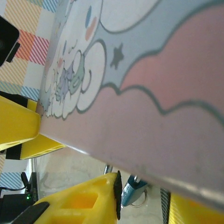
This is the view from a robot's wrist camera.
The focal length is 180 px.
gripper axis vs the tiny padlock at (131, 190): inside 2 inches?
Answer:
Yes
